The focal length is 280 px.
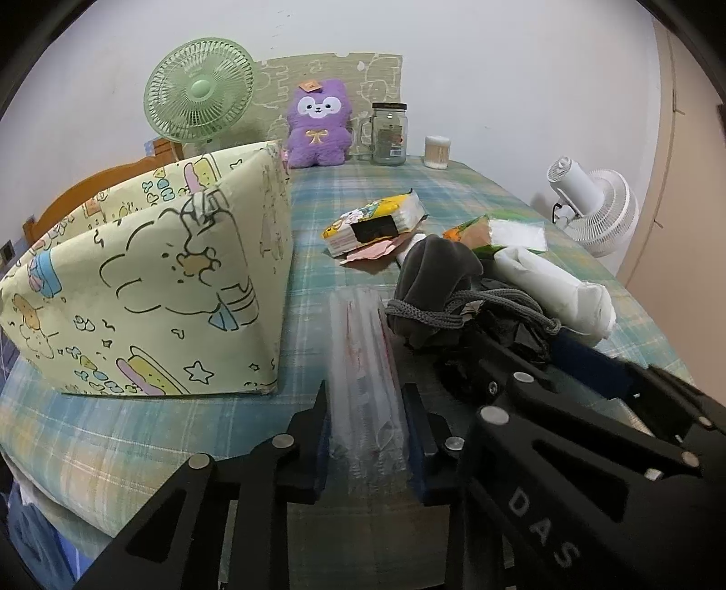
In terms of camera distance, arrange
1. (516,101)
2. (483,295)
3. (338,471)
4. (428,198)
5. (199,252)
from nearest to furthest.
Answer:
(199,252) → (338,471) → (483,295) → (428,198) → (516,101)

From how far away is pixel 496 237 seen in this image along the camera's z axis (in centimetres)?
16.0

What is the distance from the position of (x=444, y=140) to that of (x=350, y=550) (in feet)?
2.108

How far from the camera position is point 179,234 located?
0.068 m

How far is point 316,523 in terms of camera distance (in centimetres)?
7.9

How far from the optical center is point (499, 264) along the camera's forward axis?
159 millimetres

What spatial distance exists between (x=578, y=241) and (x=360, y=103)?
64.3 centimetres

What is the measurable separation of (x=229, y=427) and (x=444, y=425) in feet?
0.316

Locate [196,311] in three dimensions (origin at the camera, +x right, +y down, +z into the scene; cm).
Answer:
(-5.8, 0.5, 8.5)

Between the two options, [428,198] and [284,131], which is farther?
[284,131]

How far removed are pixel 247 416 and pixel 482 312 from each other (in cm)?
12.3

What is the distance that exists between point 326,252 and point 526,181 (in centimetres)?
75.7

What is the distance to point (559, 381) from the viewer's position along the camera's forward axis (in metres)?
0.128

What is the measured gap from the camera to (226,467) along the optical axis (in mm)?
64

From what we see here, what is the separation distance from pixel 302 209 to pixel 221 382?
0.848ft

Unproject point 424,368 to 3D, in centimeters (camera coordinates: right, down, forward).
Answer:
(3.2, 3.8, 14.0)

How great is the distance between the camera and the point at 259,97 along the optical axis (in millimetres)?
515

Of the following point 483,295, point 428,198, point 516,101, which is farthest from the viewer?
point 516,101

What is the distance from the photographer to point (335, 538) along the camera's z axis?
0.243ft

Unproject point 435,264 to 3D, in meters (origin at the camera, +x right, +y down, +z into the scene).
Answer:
(0.031, -0.013, 0.117)

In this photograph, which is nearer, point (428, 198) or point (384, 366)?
point (384, 366)

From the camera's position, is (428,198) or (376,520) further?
(428,198)

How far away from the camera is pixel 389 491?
3.57 inches
